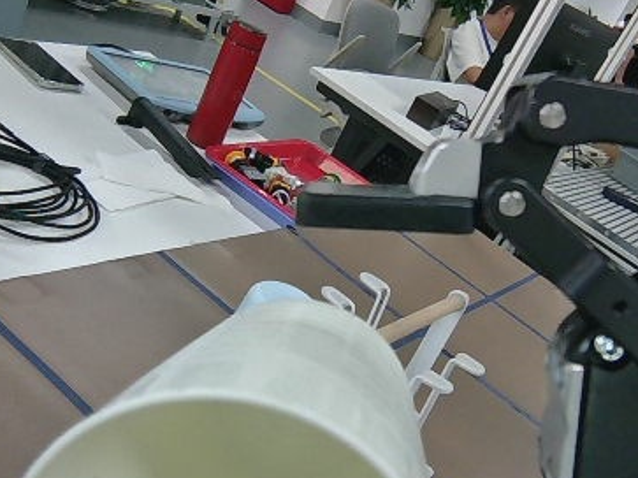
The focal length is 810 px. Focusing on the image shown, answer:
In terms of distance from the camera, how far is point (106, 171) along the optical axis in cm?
119.6

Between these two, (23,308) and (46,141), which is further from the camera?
(46,141)

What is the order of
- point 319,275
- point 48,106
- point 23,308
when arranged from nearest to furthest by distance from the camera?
point 23,308
point 319,275
point 48,106

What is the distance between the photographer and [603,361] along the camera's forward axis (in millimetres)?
172

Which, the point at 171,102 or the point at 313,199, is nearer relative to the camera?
the point at 313,199

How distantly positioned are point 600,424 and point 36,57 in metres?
1.407

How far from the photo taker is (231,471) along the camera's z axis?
0.196 meters

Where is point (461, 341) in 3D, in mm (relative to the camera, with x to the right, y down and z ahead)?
(186, 135, 1054)

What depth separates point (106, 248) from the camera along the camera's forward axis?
1025mm

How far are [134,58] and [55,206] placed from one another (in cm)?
61.5

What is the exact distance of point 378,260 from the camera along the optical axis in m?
1.154

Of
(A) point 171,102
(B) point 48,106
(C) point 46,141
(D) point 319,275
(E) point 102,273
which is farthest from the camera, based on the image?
(A) point 171,102

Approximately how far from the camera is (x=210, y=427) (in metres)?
0.198

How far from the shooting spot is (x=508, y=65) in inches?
53.58

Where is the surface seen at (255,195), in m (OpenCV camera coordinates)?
(-0.098, -0.067, 1.290)

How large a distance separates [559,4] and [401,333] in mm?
889

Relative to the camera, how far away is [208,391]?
140 millimetres

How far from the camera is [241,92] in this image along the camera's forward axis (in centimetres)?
141.0

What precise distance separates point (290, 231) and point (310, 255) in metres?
0.057

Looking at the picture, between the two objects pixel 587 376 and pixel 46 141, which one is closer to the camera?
pixel 587 376

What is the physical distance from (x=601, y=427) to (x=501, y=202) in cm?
5.6

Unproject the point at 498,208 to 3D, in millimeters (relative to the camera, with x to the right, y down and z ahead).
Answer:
(37, -6, 164)

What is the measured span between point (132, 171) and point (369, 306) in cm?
43.8
